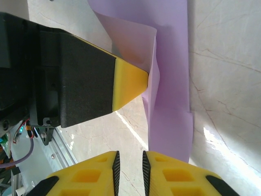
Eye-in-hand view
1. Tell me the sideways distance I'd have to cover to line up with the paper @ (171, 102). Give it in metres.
Estimate: 0.032 metres right.
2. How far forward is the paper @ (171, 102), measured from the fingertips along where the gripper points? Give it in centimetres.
About 4.3 centimetres.
